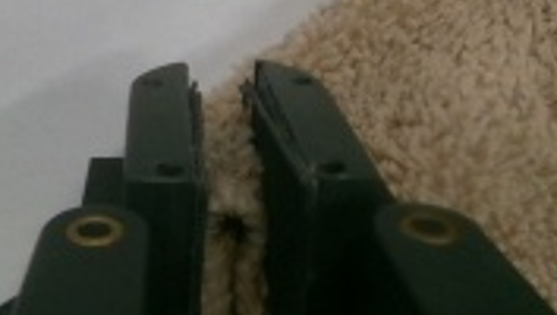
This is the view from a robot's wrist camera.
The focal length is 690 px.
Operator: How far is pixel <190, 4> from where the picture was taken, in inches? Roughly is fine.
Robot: 5 inches
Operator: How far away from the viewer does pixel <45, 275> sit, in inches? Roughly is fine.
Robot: 2 inches
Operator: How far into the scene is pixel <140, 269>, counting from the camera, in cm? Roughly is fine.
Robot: 6 centimetres
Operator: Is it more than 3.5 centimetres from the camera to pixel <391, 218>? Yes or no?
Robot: yes
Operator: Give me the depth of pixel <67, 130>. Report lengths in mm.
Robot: 110 millimetres
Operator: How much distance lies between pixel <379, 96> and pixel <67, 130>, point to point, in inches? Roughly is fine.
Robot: 2 inches
